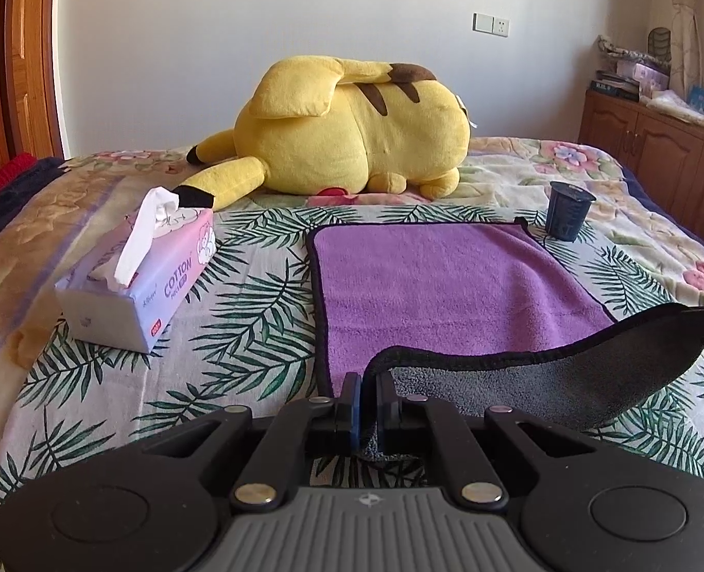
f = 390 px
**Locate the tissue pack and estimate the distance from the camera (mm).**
130,290, 227 mm

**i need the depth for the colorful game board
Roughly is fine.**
No colorful game board in view, so I can't say.

